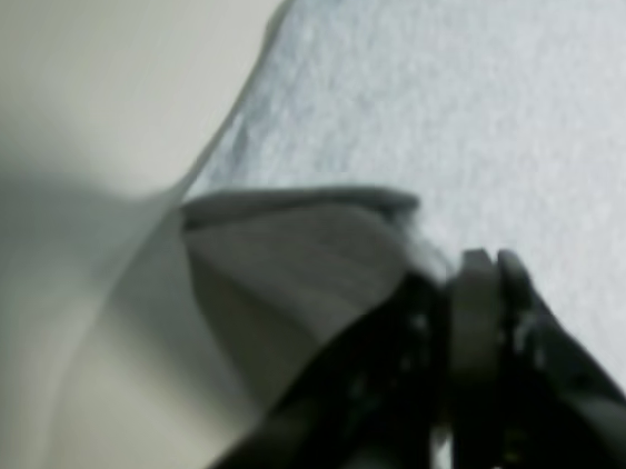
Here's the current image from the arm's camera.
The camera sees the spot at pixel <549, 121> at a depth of 263 mm.
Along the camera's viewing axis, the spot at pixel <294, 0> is 266 mm out.
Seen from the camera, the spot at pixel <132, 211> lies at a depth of 224 mm.
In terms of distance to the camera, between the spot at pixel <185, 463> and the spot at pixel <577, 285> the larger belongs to the spot at pixel <577, 285>.
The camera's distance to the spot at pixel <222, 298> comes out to 205 mm.
